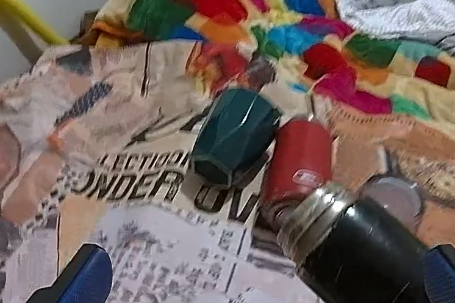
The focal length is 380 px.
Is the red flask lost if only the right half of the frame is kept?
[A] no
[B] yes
A

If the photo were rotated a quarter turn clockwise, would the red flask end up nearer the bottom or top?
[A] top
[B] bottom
B

